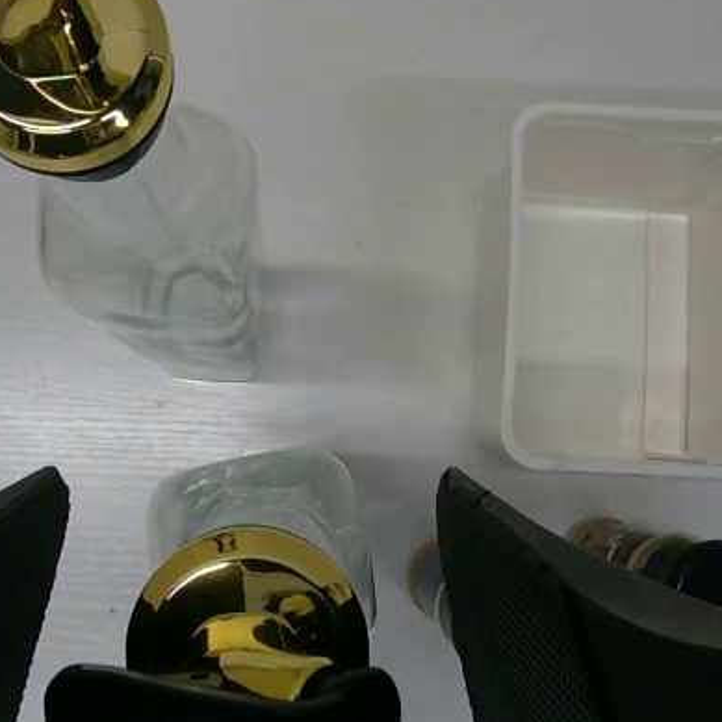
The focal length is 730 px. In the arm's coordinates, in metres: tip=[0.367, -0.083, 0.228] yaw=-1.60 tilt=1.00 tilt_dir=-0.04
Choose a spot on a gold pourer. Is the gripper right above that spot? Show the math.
Gold pourer: at (56, 36)
Going straight down, the gripper lands at: (257, 480)
Gap right in the picture ≈ -0.026 m
Gap up in the picture ≈ 0.061 m
Picture right, in the arm's axes = (cos(yaw), sin(yaw)) = (cos(-1.60), sin(-1.60)) = (-0.029, -1.000)
Picture up, in the arm's axes = (-sin(yaw), cos(yaw)) = (1.000, -0.029)
Move = gap right × picture right + gap up × picture up = -0.026 × (-0.029, -1.000) + 0.061 × (1.000, -0.029) = (0.062, 0.024) m
Goal = tip + move = (0.367, -0.083) + (0.062, 0.024) = (0.429, -0.059) m
Length of the move = √(0.062² + 0.024²) = 0.066 m
Lined up (within 0.02 m)? 0.066 ≥ 0.02, so no
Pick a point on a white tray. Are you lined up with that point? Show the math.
White tray: at (687, 268)
Going straight down, the gripper lands at: (257, 480)
Gap right in the picture ≈ 0.217 m
Gap up in the picture ≈ 0.109 m
Picture right, in the arm's axes = (cos(yaw), sin(yaw)) = (cos(-1.60), sin(-1.60)) = (-0.029, -1.000)
Picture up, in the arm's axes = (-sin(yaw), cos(yaw)) = (1.000, -0.029)
Move = gap right × picture right + gap up × picture up = 0.217 × (-0.029, -1.000) + 0.109 × (1.000, -0.029) = (0.103, -0.220) m
Goal = tip + move = (0.367, -0.083) + (0.103, -0.220) = (0.470, -0.303) m
Length of the move = √(0.103² + (-0.220)²) = 0.243 m
Lined up (within 0.02 m)? 0.243 ≥ 0.02, so no
